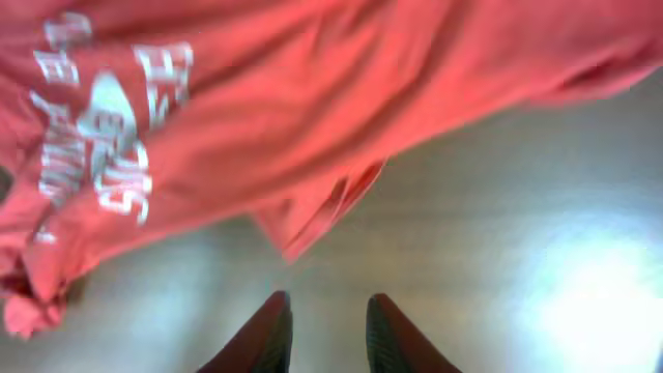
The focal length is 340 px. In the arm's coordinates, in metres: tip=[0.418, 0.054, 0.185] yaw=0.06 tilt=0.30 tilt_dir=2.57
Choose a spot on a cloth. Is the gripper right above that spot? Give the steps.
Cloth: at (259, 114)
Where the gripper would land: (388, 170)
Error right in the image ≈ -0.114 m
Error up in the image ≈ 0.044 m
Image right, in the arm's axes = (cos(yaw), sin(yaw)) = (cos(0.06), sin(0.06)) = (0.998, 0.060)
Image up, in the arm's axes = (-sin(yaw), cos(yaw)) = (-0.060, 0.998)
Move = error right × image right + error up × image up = -0.114 × (0.998, 0.060) + 0.044 × (-0.060, 0.998) = (-0.116, 0.037) m
Goal = tip + move = (0.418, 0.054) + (-0.116, 0.037) = (0.302, 0.091) m
Distance to move = √((-0.116)² + 0.037²) = 0.122 m
Lined up (within 0.02 m)? 0.122 ≥ 0.02, so no
